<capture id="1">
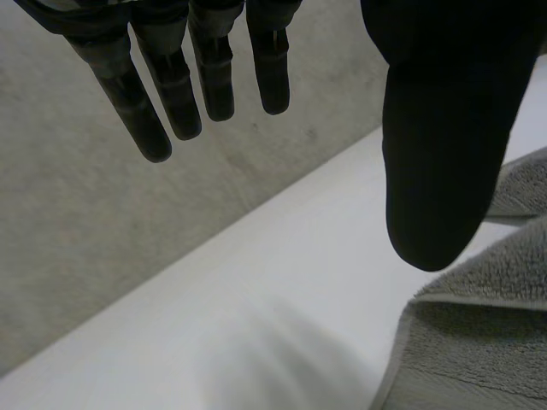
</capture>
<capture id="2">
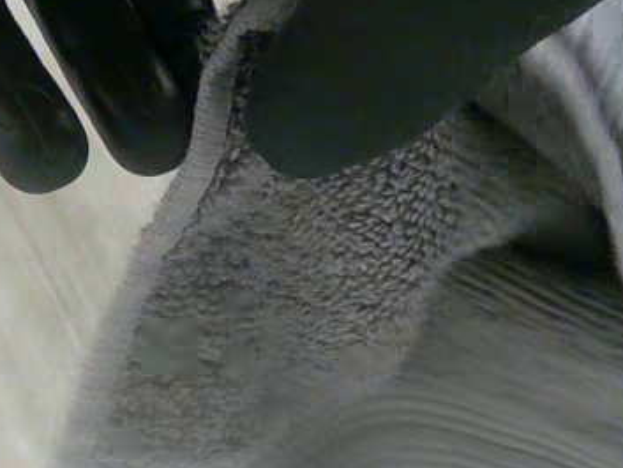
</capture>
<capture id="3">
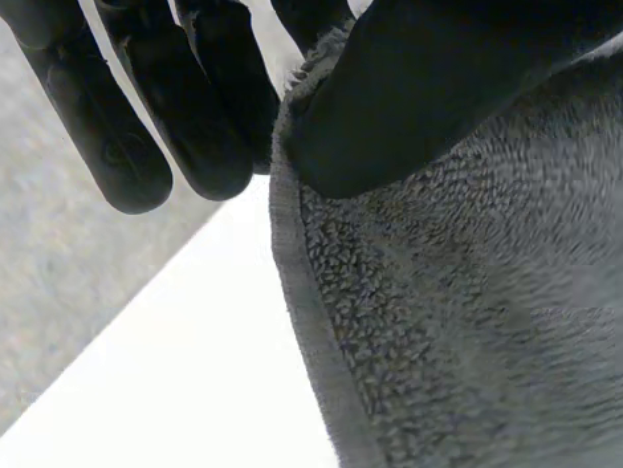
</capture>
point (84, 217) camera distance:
61.3 cm
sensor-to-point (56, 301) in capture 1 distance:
58.1 cm
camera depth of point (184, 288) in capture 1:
51.9 cm
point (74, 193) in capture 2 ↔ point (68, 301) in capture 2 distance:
9.6 cm
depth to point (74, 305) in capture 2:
58.1 cm
